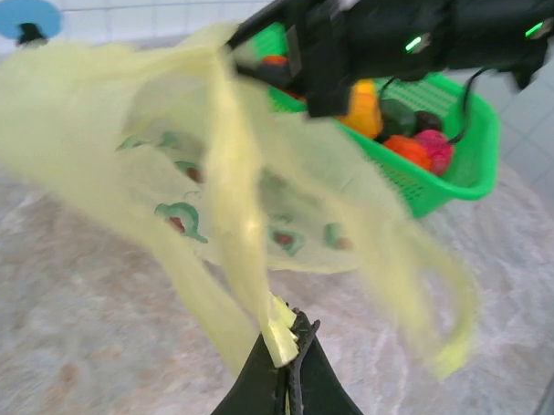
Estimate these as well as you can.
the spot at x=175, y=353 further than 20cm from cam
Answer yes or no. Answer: yes
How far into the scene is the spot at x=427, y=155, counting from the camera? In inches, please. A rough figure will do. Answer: The depth is 19in.
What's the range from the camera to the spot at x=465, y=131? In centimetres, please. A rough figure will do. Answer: Estimated at 53cm.
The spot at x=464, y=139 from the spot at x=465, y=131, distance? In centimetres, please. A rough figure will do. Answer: It's about 1cm.
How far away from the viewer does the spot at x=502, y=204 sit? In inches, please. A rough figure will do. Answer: The spot at x=502, y=204 sits about 22in away.
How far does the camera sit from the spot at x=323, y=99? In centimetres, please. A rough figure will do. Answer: I'd say 21cm.
